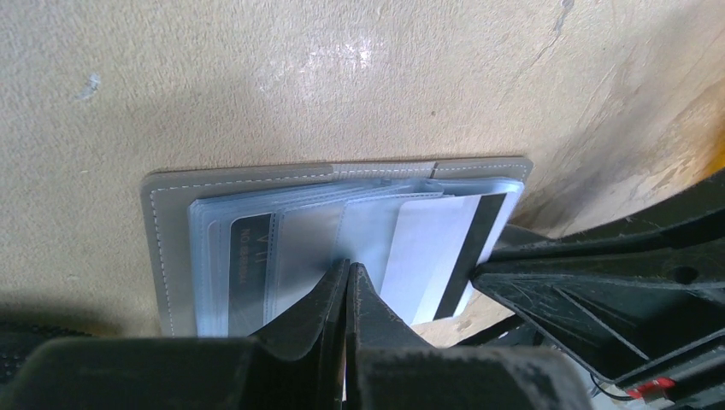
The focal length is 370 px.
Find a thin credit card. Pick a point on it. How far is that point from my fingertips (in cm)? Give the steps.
Where the fingertips would meet: pixel (348, 268), depth ≈ 14.8 cm
Thin credit card: pixel (250, 228), depth ≈ 12.0 cm
Ahead = object depth - fingertip depth = 12.0 - 14.8 = -2.8 cm
Right of the fingertips ≈ -3.1 cm
Down from the fingertips ≈ -1.8 cm
Straight-line distance = √(ahead² + right² + down²) = √((-2.8)² + (-3.1)² + (-1.8)²) = 4.5 cm
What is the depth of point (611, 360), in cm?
16.9
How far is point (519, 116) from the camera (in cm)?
15.6
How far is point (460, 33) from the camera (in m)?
0.12
